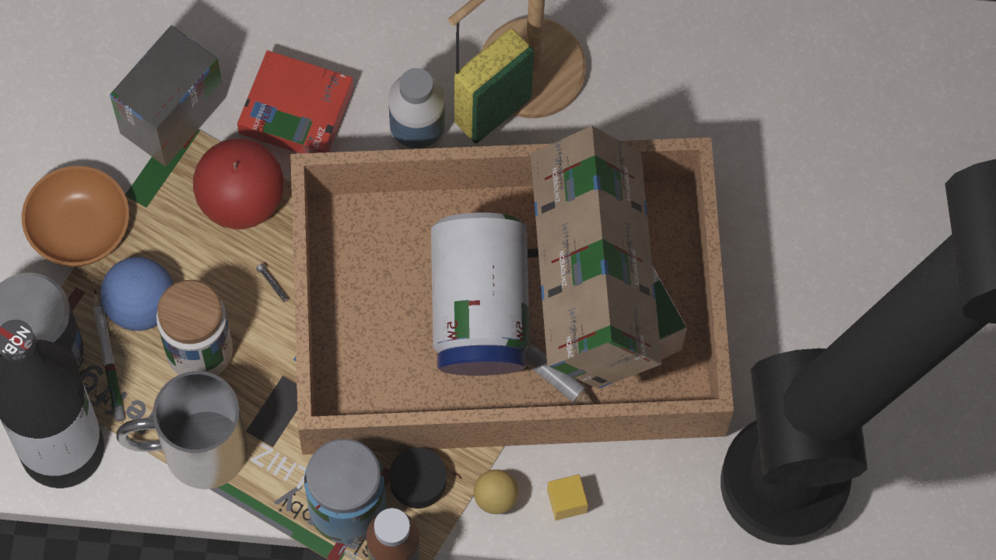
Tell me the distance from the viewpoint to the bottle at x=393, y=537. I need it in feet. A rough figure will do. Number only. 8
For this image, determine the depth of the sponge at x=493, y=85. I need it in feet. A rough figure will do. Number only. 9
From this vantage point, how far off is the spot at pixel x=605, y=509 in feet? A rough figure will do. Number only. 9
What's the depth to the jar at x=194, y=328 in feet? A rough figure will do. Number only. 8
